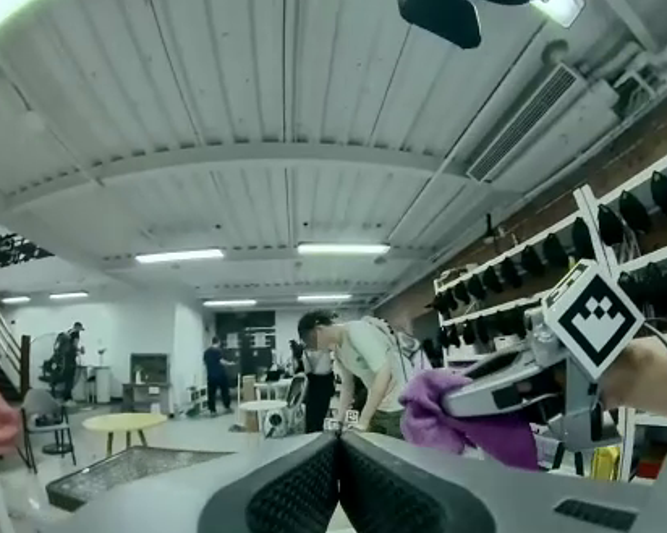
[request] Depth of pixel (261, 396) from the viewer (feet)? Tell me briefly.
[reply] Pixel (261, 396) lies at roughly 11.8 ft from the camera.
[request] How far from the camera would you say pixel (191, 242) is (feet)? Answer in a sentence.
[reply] As far as I can tell, pixel (191, 242) is 11.9 ft from the camera.
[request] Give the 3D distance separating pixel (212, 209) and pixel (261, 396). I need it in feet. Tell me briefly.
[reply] As the crow flies, pixel (212, 209) to pixel (261, 396) is 9.7 ft.
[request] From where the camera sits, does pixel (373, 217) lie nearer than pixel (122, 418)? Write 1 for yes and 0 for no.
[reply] 0
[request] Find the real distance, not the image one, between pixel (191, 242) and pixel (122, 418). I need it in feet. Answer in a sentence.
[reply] In the real scene, pixel (191, 242) and pixel (122, 418) are separated by 9.5 ft, point to point.
